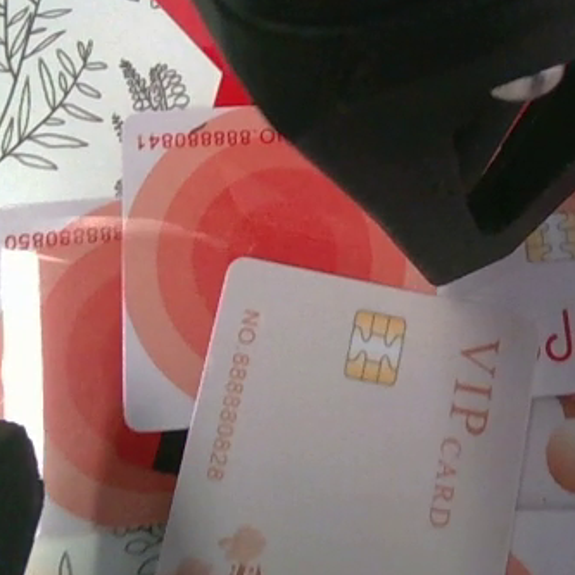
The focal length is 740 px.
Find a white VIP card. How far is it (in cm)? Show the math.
Location: (354, 448)
Edges: (190, 427), (515, 492)
Size in pixels = sqrt((515 - 190)**2 + (492 - 427)**2) = 331 px
Real size ~ 5.4 cm
Depth = focal length * real size / size in pixels = 740 * 5.4 / 331 = 12.1 cm
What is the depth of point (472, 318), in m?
0.13
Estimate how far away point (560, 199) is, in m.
0.10
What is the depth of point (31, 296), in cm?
12.3
